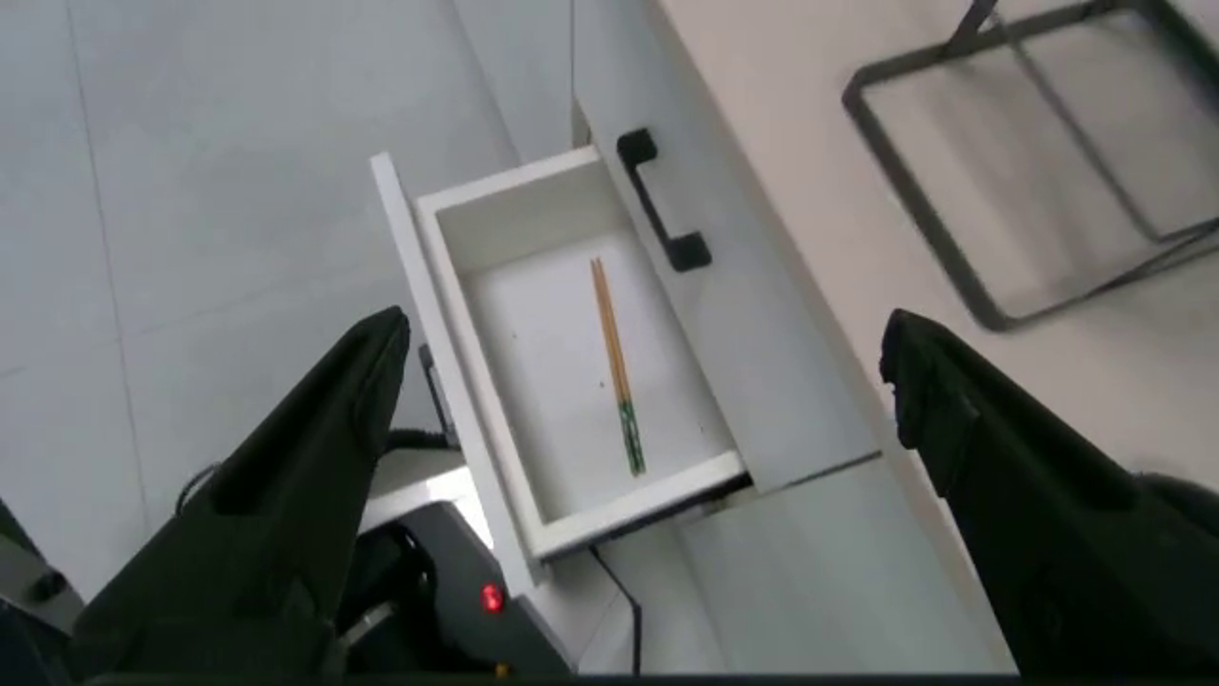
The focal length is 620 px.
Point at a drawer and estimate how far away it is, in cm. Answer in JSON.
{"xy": [501, 237], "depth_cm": 63.5}
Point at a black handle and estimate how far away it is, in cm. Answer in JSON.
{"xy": [688, 250], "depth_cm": 37.8}
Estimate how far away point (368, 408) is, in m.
0.101
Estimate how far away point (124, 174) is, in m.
1.153
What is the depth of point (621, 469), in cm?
62.0
